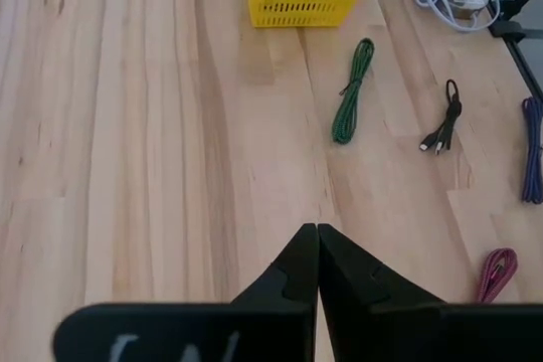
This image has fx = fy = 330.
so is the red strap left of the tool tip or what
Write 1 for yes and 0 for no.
0
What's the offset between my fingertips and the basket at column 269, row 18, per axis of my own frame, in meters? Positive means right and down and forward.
[-0.037, -0.115, 0.387]
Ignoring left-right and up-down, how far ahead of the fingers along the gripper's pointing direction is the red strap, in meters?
0.209
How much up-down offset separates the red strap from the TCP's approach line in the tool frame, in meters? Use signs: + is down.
0.153
